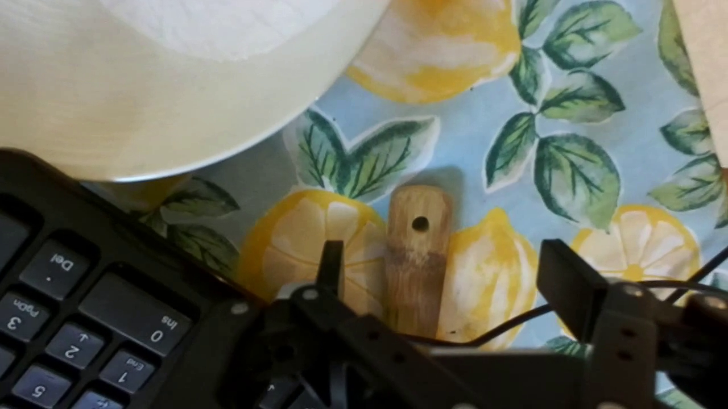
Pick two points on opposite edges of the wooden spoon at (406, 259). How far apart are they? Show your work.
Real size ≈ 2.6 cm
Endpoints: (386, 257), (445, 263)
Size in the image = √((445 - 386)² + (263 - 257)²) = 59 px
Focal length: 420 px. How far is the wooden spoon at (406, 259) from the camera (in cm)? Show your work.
Depth = focal length · real size / size in the image = 420 · 2.6 / 59 = 18.5 cm
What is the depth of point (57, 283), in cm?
13.0
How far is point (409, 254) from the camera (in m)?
0.181
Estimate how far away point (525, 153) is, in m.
0.178
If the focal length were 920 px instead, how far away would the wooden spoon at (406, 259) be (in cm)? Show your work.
Depth = focal length · real size / size in the image = 920 · 2.6 / 59 = 40.5 cm
